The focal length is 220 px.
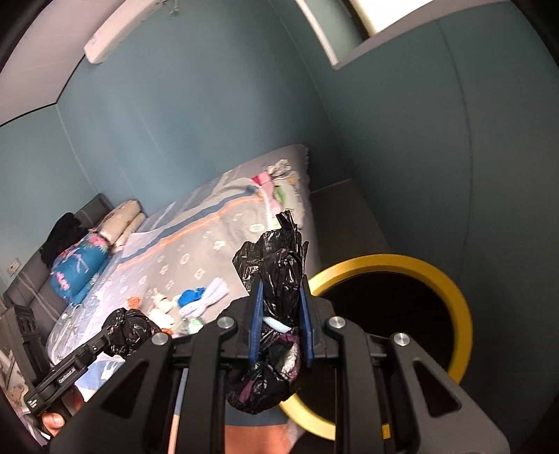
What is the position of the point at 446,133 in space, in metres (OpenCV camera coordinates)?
(0.247, -0.138, 0.227)

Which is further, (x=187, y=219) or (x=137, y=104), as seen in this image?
(x=137, y=104)

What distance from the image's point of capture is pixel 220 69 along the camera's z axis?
51.45 inches

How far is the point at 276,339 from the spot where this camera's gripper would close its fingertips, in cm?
3.8

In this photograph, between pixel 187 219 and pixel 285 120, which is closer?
pixel 187 219

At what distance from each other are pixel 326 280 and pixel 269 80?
158.6 cm

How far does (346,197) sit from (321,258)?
60.8 cm

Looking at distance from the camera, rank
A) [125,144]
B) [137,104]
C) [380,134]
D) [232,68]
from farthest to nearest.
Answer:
[125,144]
[137,104]
[232,68]
[380,134]

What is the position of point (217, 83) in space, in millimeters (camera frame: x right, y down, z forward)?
(-505, -1140, 1376)

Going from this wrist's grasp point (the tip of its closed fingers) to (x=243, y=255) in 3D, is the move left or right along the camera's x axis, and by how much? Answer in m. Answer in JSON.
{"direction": "left", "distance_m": 0.029}

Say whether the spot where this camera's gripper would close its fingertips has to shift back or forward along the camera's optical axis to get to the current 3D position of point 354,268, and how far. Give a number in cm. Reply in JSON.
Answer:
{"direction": "forward", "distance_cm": 19.9}

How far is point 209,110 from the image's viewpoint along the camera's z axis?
151.3cm

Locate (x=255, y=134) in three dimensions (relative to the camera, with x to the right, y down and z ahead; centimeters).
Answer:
(-21.1, -74.8, 162.1)

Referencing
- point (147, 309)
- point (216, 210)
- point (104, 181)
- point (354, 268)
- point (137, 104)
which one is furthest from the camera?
point (104, 181)

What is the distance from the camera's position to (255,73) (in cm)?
133.2

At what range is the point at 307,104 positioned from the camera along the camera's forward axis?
4.790ft

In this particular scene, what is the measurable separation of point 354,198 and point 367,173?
0.533 metres

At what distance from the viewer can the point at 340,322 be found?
3.06 inches

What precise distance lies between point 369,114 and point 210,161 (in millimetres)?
1530

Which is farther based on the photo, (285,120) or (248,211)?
(285,120)

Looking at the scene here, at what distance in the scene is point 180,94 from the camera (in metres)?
1.416

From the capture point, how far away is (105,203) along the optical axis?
6.572 feet

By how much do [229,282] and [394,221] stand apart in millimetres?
644

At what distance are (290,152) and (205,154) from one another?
79.1 cm

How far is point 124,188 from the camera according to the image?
193.9cm

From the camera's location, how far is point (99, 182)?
1.899m

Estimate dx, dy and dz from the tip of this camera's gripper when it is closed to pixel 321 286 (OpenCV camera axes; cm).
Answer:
(6.4, 6.2, 20.8)
